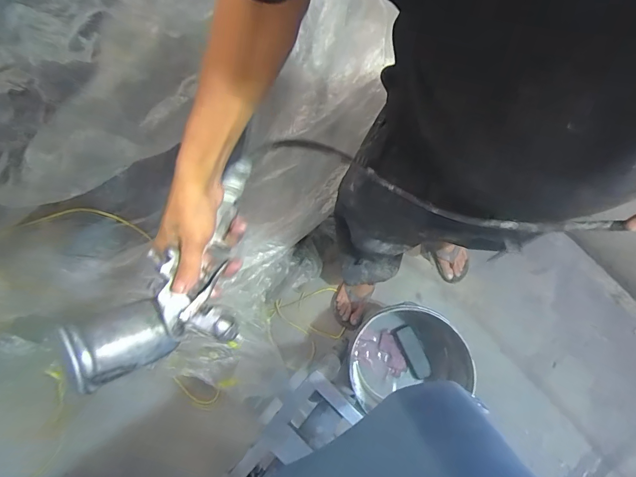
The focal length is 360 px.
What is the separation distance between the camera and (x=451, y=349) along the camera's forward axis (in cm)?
103.0

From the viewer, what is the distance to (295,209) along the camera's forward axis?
101.0 cm

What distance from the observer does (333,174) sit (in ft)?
3.291

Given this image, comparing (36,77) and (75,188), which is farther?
(75,188)

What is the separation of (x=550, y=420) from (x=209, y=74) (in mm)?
1363

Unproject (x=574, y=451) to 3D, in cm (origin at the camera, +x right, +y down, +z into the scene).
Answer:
(80.3, 66.7, 110.9)

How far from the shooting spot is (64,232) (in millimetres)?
925

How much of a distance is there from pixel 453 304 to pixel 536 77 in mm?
1035

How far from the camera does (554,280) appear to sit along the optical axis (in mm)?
1230

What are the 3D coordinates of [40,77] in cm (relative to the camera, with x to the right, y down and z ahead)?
(-49.7, -28.8, 66.8)

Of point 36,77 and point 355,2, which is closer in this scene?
point 36,77

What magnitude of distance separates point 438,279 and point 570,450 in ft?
2.154

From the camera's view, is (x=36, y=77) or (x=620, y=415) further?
(x=620, y=415)

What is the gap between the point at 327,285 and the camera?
1.223 m

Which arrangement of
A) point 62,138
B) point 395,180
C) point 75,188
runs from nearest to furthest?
point 395,180 < point 62,138 < point 75,188

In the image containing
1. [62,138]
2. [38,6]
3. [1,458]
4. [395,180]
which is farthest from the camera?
[1,458]

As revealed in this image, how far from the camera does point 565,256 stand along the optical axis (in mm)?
1240

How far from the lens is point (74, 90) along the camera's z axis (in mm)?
737

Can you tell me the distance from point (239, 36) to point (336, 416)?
0.652 metres

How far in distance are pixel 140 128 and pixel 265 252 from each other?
16.75 inches

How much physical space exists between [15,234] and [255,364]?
686 millimetres

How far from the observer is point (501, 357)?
1.182 meters

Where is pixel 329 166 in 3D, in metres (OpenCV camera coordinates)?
(0.033, -0.198, 1.000)
